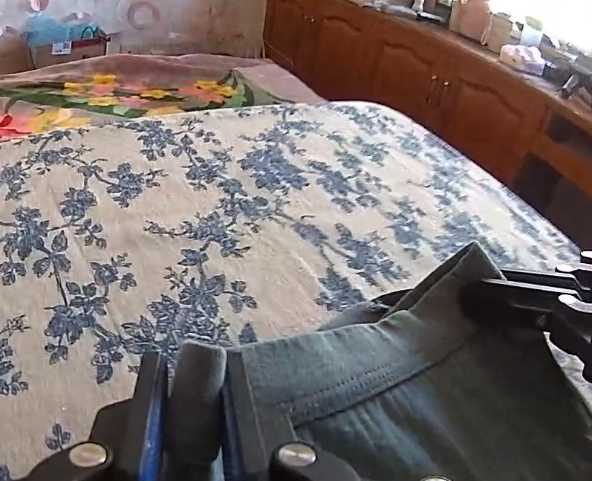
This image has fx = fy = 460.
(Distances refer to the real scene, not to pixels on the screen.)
The estimated distance from the spot at pixel [503, 373] to the spot at pixel [105, 456] is 18.3 cm.
In the real scene, the spot at pixel [111, 442] and the spot at pixel [239, 7] are separated by 229.2 cm, point to point.
The depth of the spot at pixel [51, 128] is 89.7 cm.
Looking at the spot at pixel [30, 35] and the bed at [124, 216], what sits nearer the lens is the bed at [124, 216].
